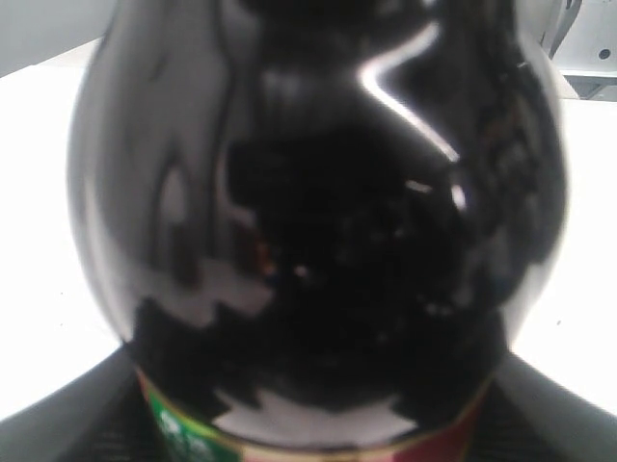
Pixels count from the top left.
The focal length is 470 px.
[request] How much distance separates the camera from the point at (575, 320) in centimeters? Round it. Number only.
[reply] 24
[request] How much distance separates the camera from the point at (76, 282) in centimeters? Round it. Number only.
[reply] 28
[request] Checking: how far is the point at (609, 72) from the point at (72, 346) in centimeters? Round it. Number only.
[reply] 208
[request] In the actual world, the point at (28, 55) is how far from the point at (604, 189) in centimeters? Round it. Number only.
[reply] 119
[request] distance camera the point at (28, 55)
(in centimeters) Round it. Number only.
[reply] 110
